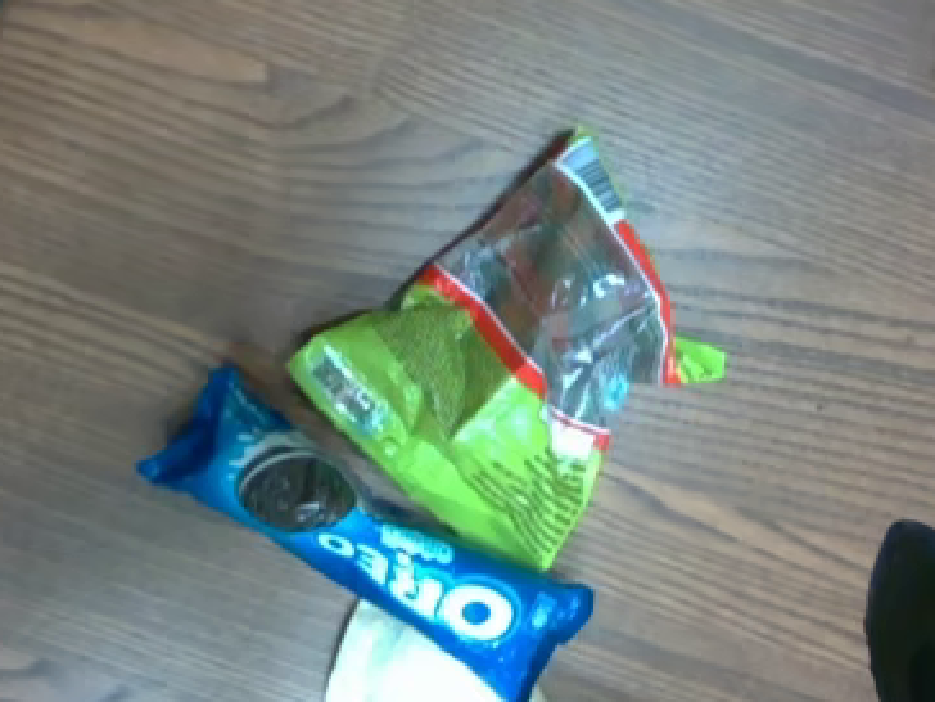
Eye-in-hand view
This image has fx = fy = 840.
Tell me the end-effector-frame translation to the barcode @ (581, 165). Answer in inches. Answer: The TCP reaches the barcode @ (581, 165) after a tool-frame translation of 2.8 in right, 1.7 in down and 10.6 in forward.
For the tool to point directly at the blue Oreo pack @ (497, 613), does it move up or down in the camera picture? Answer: In my own camera frame, to point at the blue Oreo pack @ (497, 613) I have to go down.
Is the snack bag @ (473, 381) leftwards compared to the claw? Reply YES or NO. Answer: NO
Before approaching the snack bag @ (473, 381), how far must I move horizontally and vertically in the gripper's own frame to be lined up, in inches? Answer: Aligning the claw with the snack bag @ (473, 381) in the end effector's frame takes 0.9 in right and 4.7 in down.
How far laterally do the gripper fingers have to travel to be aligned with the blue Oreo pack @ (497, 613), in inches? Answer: Lining my fingers up with the blue Oreo pack @ (497, 613) takes a sideways move of 1.3 in right.
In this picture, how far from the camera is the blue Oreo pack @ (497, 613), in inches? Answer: From the lens, the blue Oreo pack @ (497, 613) is about 13.5 in away.
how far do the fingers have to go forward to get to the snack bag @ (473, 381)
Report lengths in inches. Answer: The forward distance from the fingertips along the approach axis to the snack bag @ (473, 381) is 8.7 in.
